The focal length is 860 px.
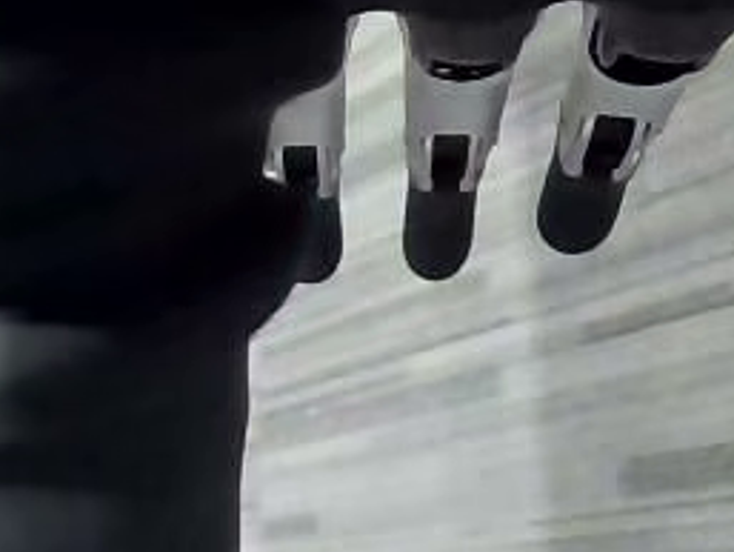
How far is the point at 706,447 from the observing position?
0.649 metres

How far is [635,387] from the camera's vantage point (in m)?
0.703

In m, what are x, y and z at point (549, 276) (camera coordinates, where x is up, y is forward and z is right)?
(-0.002, 0.796, 0.165)

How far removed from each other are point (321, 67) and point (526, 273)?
0.764 meters

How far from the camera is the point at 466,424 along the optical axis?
79.9cm

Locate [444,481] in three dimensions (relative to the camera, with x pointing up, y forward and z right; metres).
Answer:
(-0.193, 0.796, 0.074)

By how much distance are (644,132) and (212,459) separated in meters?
0.104

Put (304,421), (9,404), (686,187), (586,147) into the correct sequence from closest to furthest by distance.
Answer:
(9,404) < (586,147) < (686,187) < (304,421)

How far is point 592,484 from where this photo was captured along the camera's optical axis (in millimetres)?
697

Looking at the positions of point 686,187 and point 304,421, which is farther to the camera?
point 304,421

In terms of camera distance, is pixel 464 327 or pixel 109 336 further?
pixel 464 327

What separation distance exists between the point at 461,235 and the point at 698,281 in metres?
0.569

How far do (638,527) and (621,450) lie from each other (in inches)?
2.52

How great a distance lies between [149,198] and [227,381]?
0.016 metres

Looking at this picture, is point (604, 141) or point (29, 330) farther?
point (604, 141)

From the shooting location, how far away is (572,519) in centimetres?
69.8

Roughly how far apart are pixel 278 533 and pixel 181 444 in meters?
0.902

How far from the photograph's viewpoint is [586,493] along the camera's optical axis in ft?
2.289

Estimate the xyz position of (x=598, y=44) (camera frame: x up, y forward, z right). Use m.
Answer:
(0.029, 0.121, 0.030)

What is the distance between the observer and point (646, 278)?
0.730 m

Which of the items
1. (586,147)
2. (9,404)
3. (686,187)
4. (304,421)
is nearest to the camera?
(9,404)

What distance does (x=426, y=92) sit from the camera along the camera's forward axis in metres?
0.148

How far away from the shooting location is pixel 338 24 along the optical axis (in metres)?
0.064
